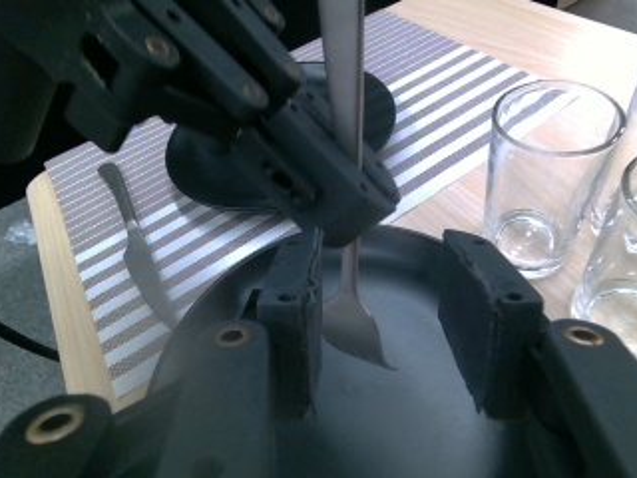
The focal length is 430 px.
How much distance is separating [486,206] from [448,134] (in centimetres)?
13.8

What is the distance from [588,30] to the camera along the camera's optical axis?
0.443 metres

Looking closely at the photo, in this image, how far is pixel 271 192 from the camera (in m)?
0.117

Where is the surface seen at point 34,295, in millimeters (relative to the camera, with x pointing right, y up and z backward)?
(-809, -162, -1283)

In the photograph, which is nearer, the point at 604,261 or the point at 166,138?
the point at 604,261

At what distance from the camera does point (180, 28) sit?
0.097 metres

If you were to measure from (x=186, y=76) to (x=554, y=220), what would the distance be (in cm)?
20.6

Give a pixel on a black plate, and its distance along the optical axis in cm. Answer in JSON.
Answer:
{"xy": [393, 397], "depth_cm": 23.1}

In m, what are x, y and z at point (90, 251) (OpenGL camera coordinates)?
(-0.191, -0.011, -0.376)

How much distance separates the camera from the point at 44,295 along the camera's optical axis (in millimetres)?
1274

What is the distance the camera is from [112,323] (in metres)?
0.322

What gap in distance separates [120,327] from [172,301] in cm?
3.9

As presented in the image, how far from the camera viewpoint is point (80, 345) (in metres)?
0.317

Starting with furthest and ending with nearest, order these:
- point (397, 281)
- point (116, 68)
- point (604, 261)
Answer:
1. point (397, 281)
2. point (604, 261)
3. point (116, 68)

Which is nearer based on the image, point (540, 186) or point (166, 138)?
point (540, 186)

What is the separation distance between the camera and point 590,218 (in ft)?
0.964

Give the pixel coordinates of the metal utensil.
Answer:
(351,323)

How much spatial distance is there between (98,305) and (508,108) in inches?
12.37

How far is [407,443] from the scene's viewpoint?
21.5cm
